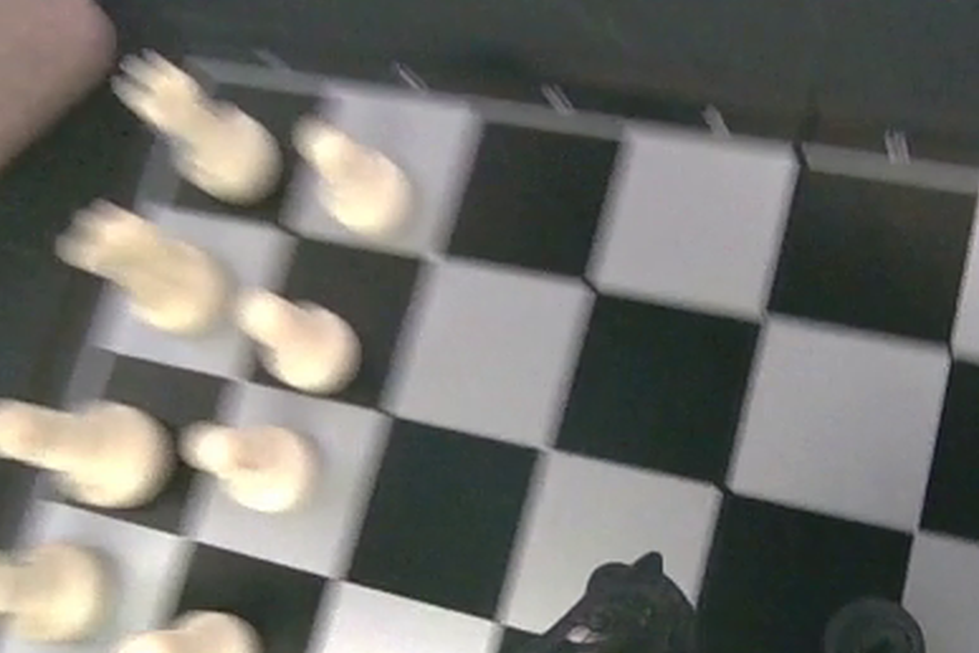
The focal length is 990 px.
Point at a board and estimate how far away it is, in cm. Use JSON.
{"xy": [823, 375], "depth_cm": 17.2}
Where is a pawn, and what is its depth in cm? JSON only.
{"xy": [307, 345], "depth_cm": 18.1}
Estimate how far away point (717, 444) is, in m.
0.172
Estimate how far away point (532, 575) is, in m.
0.172
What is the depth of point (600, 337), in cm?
18.0
